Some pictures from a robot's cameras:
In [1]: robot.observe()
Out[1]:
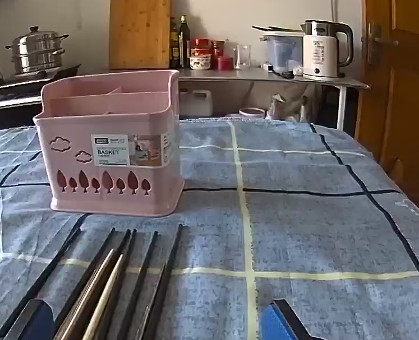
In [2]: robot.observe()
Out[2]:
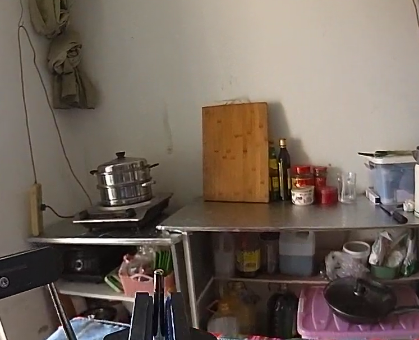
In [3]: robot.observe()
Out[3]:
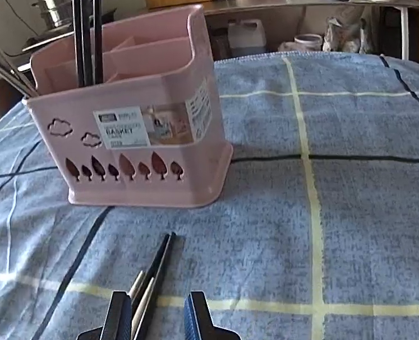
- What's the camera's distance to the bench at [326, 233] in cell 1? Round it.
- It's roughly 1 foot from the lens.
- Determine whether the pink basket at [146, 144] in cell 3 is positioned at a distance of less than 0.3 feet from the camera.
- no
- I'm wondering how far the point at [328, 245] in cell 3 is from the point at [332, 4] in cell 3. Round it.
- Straight line: 3 feet.
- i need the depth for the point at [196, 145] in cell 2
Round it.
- It's about 5 feet away.
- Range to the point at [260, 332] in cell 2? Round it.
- Depth: 5 feet.
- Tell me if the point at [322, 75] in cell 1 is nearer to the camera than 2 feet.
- no
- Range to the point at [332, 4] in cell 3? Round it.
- It's about 3 feet away.
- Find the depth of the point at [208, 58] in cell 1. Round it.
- Close to 5 feet.
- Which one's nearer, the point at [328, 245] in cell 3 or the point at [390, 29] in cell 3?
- It's the point at [328, 245] in cell 3.
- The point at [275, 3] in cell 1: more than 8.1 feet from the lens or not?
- no
